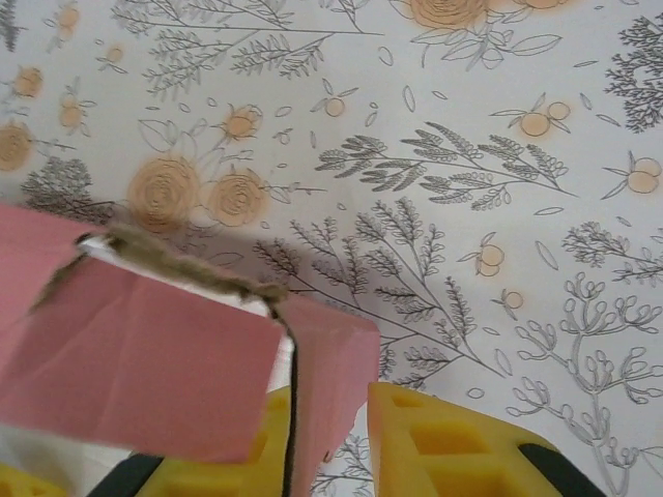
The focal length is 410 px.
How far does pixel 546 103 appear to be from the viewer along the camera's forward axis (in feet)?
0.57

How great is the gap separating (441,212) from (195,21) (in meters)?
0.17

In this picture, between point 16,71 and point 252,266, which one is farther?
point 16,71

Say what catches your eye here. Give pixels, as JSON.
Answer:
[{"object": "brown twine", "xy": [186, 271]}]

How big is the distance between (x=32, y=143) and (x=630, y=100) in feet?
0.99

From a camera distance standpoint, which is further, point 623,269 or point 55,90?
point 55,90

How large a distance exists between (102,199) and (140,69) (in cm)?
7.4

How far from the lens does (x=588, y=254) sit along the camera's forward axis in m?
0.16

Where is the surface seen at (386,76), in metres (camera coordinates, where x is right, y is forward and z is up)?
(0.025, 0.190, 0.081)

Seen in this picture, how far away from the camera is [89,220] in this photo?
0.21m

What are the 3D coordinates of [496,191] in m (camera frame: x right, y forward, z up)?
(0.070, 0.174, 0.025)

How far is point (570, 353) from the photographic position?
160mm

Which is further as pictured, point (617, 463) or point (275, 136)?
point (275, 136)

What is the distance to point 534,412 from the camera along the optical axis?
161 mm

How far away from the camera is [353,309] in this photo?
0.18 m

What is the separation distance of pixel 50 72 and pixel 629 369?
32.5 centimetres

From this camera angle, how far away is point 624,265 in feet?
0.53

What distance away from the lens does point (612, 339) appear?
0.519 feet
